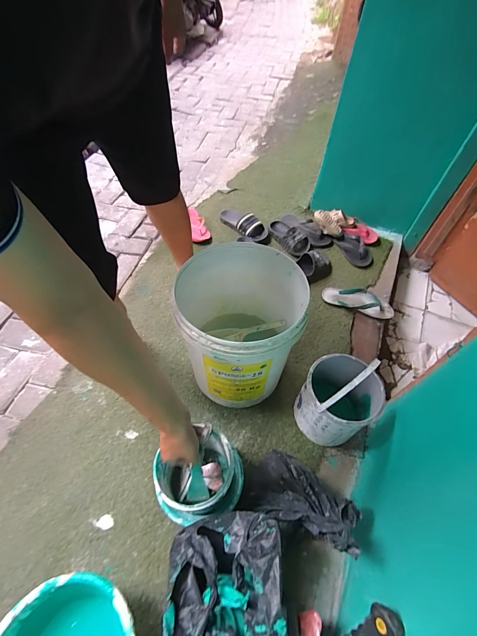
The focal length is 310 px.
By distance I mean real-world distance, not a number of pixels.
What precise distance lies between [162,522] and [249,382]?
39.0 cm

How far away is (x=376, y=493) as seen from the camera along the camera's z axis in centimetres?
68.8

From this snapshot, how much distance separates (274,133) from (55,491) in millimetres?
2488

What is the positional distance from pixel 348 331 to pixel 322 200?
0.679 metres

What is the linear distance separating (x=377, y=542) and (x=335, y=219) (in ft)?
3.962

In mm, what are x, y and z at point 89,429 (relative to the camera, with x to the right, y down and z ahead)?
(-412, 308, 860)

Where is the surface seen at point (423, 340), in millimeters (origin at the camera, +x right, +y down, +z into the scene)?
(704, 87, 1180)

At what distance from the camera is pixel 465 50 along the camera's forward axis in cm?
107.4

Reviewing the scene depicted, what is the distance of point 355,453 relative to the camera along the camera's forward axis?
84.8cm

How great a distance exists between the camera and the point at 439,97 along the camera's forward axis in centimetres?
114.8

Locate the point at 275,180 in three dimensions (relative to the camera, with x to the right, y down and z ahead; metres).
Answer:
(0.215, -0.799, 1.796)

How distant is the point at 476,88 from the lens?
1.076 meters

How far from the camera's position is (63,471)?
79.7 cm

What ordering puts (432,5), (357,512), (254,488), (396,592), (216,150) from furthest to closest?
(216,150) > (432,5) > (254,488) > (357,512) > (396,592)

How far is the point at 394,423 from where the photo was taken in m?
0.751

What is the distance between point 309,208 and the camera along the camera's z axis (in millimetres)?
1531

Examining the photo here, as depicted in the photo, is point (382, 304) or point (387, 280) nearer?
point (382, 304)

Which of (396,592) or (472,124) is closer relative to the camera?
(396,592)

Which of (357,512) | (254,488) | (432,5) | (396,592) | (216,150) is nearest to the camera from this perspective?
(396,592)

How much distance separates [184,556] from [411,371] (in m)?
0.910

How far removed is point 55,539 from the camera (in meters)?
0.714

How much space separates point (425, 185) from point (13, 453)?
1723 mm

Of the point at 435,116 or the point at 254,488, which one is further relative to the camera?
the point at 435,116
